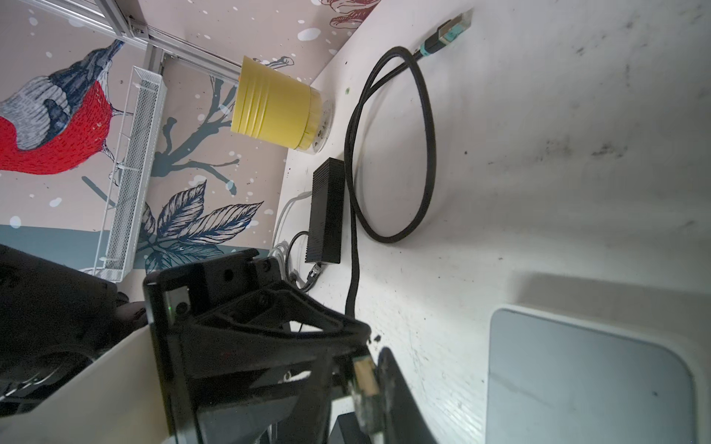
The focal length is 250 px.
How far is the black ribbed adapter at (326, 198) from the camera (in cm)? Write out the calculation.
True size: about 13.9 cm
Opposite edges: (322, 261), (329, 158)
Size in pixels = sqrt((329 - 322)^2 + (261 - 158)^2) = 103 px
Depth = focal length * true size / size in pixels = 250 * 13.9 / 103 = 33.7 cm
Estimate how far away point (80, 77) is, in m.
0.579
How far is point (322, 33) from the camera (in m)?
0.514
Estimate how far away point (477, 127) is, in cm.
18.1
